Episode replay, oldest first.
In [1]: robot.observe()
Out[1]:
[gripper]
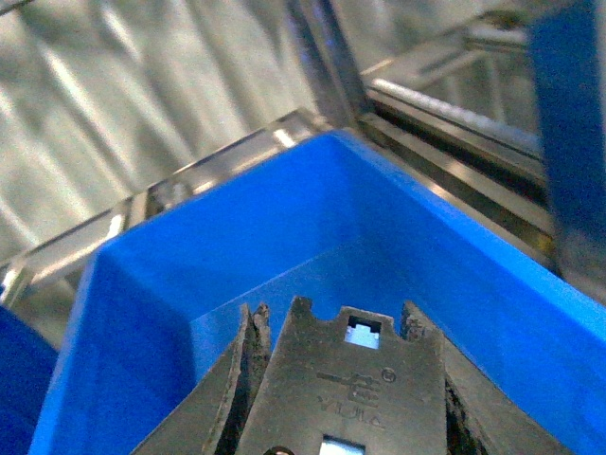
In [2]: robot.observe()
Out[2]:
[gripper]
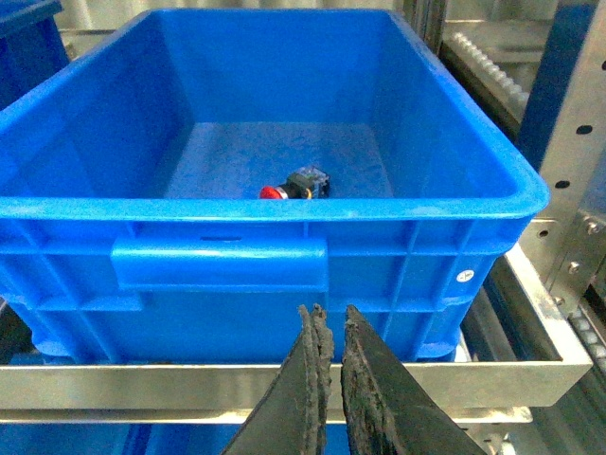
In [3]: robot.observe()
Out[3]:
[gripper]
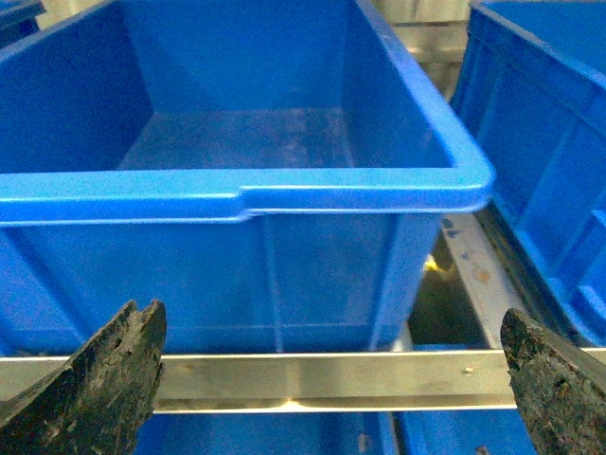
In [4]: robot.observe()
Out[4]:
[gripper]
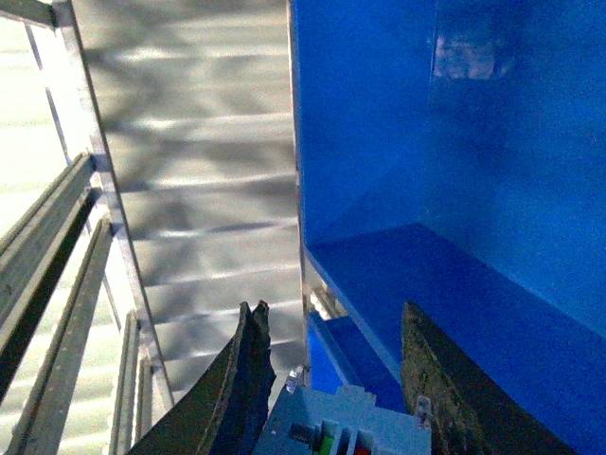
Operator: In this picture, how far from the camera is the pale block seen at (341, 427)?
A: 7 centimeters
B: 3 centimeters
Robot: A: 7 centimeters
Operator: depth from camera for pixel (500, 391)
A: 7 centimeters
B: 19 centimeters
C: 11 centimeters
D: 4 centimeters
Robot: A: 7 centimeters
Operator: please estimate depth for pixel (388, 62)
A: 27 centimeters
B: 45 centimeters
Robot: B: 45 centimeters
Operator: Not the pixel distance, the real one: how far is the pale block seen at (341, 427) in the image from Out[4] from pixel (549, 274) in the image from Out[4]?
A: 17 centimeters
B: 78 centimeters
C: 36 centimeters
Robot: C: 36 centimeters
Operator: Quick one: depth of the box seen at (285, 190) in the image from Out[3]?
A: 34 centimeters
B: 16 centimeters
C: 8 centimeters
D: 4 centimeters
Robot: B: 16 centimeters
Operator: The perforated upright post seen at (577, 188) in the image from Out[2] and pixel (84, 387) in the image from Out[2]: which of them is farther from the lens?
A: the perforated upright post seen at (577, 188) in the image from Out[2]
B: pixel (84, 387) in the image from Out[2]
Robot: A: the perforated upright post seen at (577, 188) in the image from Out[2]
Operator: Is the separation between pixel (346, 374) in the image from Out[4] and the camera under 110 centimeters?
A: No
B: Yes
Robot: B: Yes
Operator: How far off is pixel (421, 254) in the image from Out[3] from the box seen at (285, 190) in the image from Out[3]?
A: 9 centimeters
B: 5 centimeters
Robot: A: 9 centimeters
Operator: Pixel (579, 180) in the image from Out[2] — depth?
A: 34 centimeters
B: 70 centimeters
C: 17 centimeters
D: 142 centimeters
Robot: A: 34 centimeters
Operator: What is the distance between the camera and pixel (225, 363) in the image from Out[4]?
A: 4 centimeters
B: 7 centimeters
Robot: B: 7 centimeters
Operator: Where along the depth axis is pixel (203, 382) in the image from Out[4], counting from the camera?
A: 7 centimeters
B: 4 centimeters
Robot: A: 7 centimeters
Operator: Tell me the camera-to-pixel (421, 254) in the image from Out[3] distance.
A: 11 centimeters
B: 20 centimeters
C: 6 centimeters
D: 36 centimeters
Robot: B: 20 centimeters
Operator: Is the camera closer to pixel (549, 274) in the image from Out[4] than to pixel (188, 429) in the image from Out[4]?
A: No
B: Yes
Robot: A: No
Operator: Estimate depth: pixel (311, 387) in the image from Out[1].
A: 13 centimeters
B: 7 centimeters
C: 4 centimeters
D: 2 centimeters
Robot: B: 7 centimeters
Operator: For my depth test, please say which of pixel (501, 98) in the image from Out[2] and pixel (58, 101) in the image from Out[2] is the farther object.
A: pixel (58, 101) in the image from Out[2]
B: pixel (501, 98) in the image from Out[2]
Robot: B: pixel (501, 98) in the image from Out[2]
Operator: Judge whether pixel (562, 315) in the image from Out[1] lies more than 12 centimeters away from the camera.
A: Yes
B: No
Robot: A: Yes
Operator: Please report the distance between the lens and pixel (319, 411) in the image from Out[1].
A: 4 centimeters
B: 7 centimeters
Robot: B: 7 centimeters
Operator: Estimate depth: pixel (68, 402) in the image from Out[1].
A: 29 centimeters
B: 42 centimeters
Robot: A: 29 centimeters
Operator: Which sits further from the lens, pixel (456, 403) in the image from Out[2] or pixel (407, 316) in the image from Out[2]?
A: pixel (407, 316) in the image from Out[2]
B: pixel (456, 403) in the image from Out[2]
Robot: B: pixel (456, 403) in the image from Out[2]
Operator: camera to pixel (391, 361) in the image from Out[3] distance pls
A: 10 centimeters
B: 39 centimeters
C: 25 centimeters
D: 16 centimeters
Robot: C: 25 centimeters
